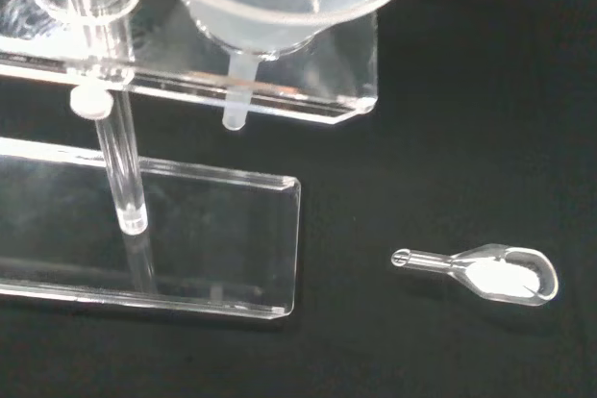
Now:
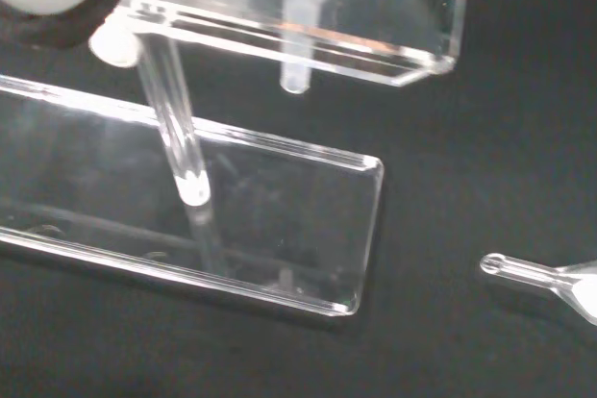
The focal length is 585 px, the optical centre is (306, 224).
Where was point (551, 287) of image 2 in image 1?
[448, 272]
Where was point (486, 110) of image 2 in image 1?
[379, 128]
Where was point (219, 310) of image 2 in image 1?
[169, 327]
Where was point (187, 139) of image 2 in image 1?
[132, 176]
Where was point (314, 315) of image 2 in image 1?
[256, 320]
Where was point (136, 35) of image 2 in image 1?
[103, 92]
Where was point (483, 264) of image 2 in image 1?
[393, 259]
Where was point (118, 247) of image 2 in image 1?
[65, 280]
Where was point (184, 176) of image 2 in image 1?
[125, 209]
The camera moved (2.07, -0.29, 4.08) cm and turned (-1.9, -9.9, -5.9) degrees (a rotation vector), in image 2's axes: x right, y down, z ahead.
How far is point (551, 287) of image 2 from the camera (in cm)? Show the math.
In image 1: (448, 272)
Lens distortion: small
Without the rotation = (448, 272) rotated by (1.9, 9.9, 5.9) degrees = (555, 275)
Parallax in y = 275 - 287 = -12 px
Pixels from centre = 275 - 224 = 51 px
Depth = (focal length × move down - pixels from centre × move ahead) / parallax = (585 × (-0.29) - 51 × 4.08) / (-12) = (-169.65 - 208.08) / (-12) = -377.73 / (-12) = 31.5 cm
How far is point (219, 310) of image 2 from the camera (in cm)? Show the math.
In image 1: (169, 327)
Lens distortion: small
Without the rotation = (169, 327) rotated by (1.9, 9.9, 5.9) degrees = (264, 296)
Parallax in x = 264 - 219 = 45 px
Pixels from centre = 264 - 306 = -42 px
Depth = (focal length × move right - pixels from centre × move ahead) / parallax = (585 × 2.07 - (-42) × 4.08) / 45 = (1210.95 - (-171.36)) / 45 = 1382.31 / 45 = 30.7 cm
